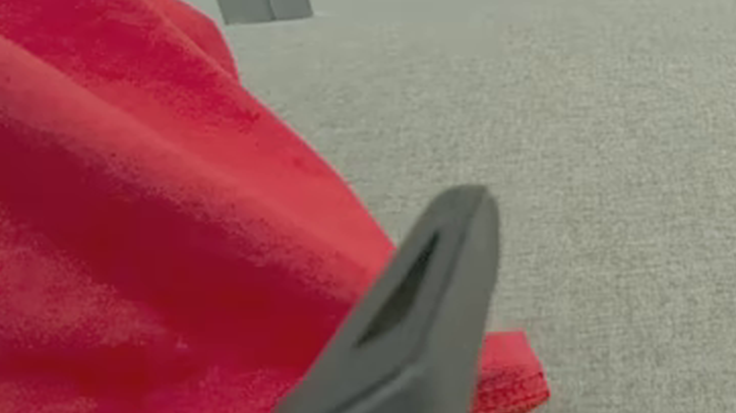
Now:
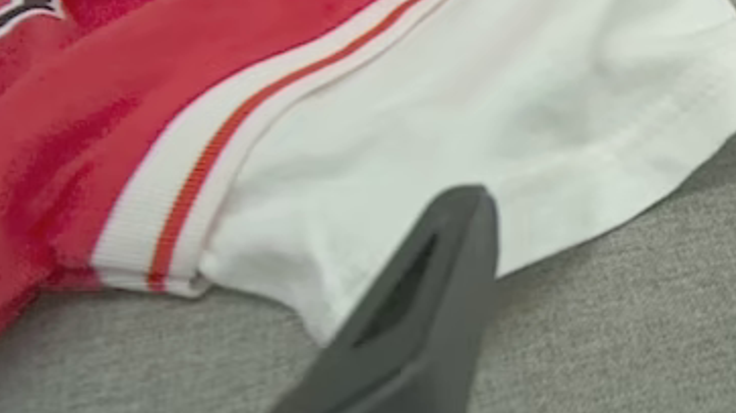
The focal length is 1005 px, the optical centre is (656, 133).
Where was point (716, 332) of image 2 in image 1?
out of view
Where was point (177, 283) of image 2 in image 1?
out of view
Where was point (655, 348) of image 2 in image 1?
out of view
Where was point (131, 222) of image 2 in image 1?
out of view
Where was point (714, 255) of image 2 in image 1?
out of view
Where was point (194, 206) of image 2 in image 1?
out of view
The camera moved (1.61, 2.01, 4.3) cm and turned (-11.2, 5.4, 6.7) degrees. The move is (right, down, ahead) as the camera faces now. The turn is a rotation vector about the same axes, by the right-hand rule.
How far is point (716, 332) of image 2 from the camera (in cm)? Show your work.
In image 1: out of view, so can't triangulate
Depth by eye: about 18.2 cm
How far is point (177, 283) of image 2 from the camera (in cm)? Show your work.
In image 1: out of view, so can't triangulate
Depth by eye: about 19.1 cm
